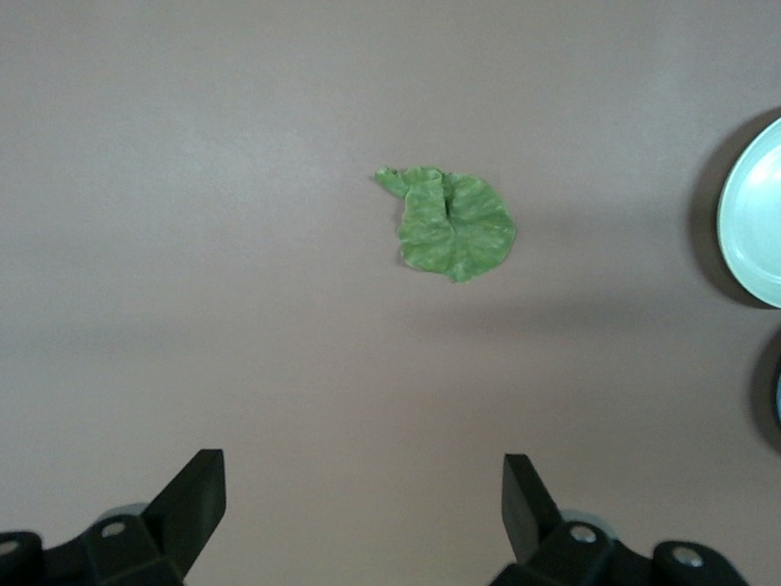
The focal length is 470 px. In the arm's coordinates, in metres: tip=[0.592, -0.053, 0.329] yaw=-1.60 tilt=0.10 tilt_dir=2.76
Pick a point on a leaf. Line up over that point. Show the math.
Leaf: pixel (457, 231)
Going straight down, the gripper lands at: (395, 300)
Error right in the picture ≈ 0.062 m
Error up in the picture ≈ 0.070 m
Picture right, in the arm's axes = (cos(yaw), sin(yaw)) = (cos(-1.60), sin(-1.60)) = (-0.029, -1.000)
Picture up, in the arm's axes = (-sin(yaw), cos(yaw)) = (1.000, -0.029)
Move = error right · picture right + error up · picture up = 0.062 · (-0.029, -1.000) + 0.070 · (1.000, -0.029) = (0.068, -0.064) m
Goal = tip + move = (0.592, -0.053) + (0.068, -0.064) = (0.660, -0.117) m
Length of the move = √(0.068² + (-0.064)²) = 0.093 m
Lined up before moving (within 0.02 m)? 0.093 ≥ 0.02, so no
